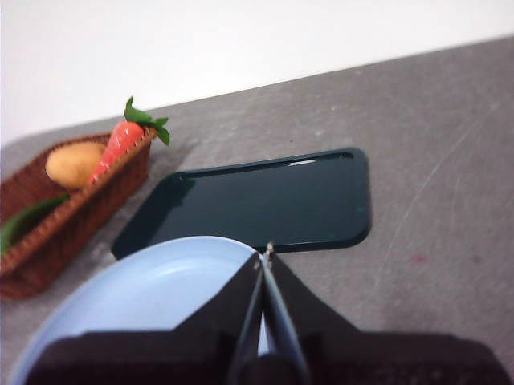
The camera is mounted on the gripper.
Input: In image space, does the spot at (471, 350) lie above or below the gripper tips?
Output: Below.
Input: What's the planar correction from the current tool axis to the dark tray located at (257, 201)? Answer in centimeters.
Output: 1 cm to the left, 8 cm down.
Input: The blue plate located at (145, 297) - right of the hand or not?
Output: No
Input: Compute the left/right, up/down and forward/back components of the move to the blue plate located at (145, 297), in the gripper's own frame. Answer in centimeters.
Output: 10 cm to the left, 12 cm down, 15 cm forward.
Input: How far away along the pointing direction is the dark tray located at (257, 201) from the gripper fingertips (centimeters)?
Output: Roughly 25 cm.
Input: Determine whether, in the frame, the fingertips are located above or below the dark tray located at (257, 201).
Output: Below.
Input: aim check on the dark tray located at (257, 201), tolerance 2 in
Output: No
